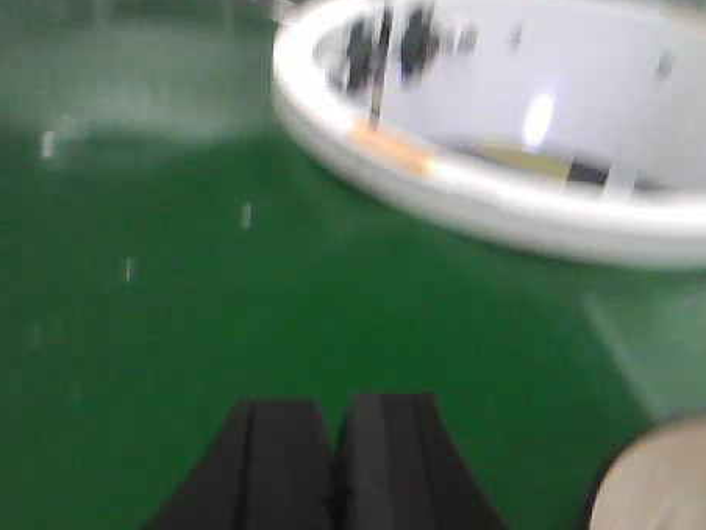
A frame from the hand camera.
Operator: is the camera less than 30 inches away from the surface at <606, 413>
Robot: yes
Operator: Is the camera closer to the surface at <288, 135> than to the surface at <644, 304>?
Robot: no
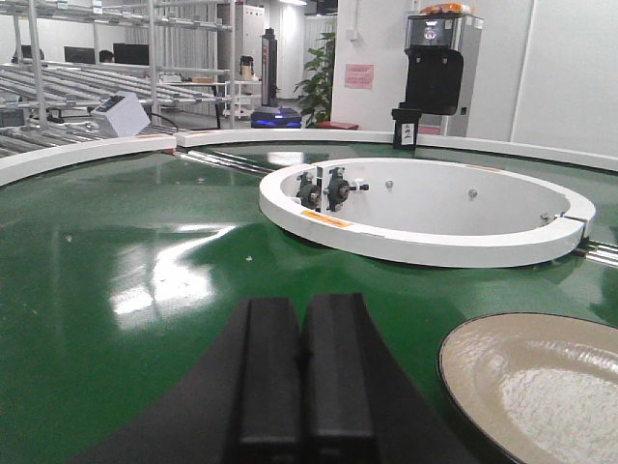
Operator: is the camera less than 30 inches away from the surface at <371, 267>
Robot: yes
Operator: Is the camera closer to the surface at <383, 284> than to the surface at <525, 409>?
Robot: no
